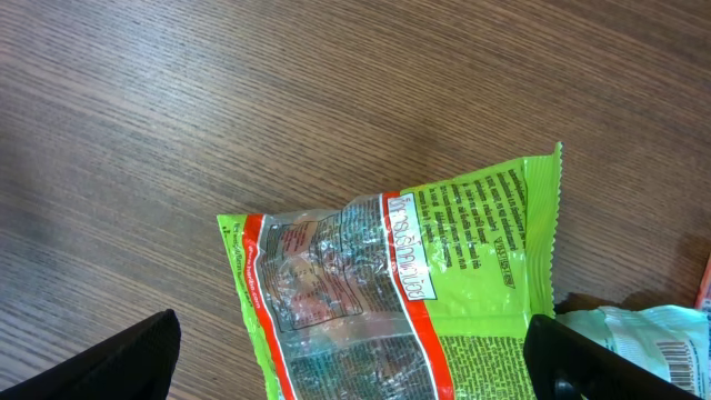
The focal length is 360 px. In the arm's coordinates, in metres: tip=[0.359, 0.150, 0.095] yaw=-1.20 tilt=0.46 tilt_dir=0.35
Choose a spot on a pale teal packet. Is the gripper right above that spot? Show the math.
Pale teal packet: at (656, 345)
Spot straight below the gripper: (351, 284)
Gap right in the image ≈ 0.149 m
Gap up in the image ≈ -0.032 m
Image right, in the arm's axes = (cos(yaw), sin(yaw)) = (cos(-1.20), sin(-1.20)) = (0.362, -0.932)
Image up, in the arm's axes = (-sin(yaw), cos(yaw)) = (0.932, 0.362)
Move = gap right × image right + gap up × image up = 0.149 × (0.362, -0.932) + (-0.032) × (0.932, 0.362) = (0.024, -0.150) m
Target = tip + move = (0.359, 0.150) + (0.024, -0.150) = (0.383, 0.000) m
Distance to move = √(0.024² + (-0.150)²) = 0.152 m
Lined up (within 0.02 m)? 0.152 ≥ 0.02, so no
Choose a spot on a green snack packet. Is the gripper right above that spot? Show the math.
Green snack packet: at (411, 290)
Spot straight below the gripper: (351, 284)
Gap right in the image ≈ 0.026 m
Gap up in the image ≈ 0.000 m
Image right, in the arm's axes = (cos(yaw), sin(yaw)) = (cos(-1.20), sin(-1.20)) = (0.362, -0.932)
Image up, in the arm's axes = (-sin(yaw), cos(yaw)) = (0.932, 0.362)
Move = gap right × image right + gap up × image up = 0.026 × (0.362, -0.932) + 0.000 × (0.932, 0.362) = (0.009, -0.024) m
Target = tip + move = (0.359, 0.150) + (0.009, -0.024) = (0.368, 0.126) m
Distance to move = √(0.009² + (-0.024)²) = 0.026 m
Lined up (within 0.02 m)? 0.026 ≥ 0.02, so no
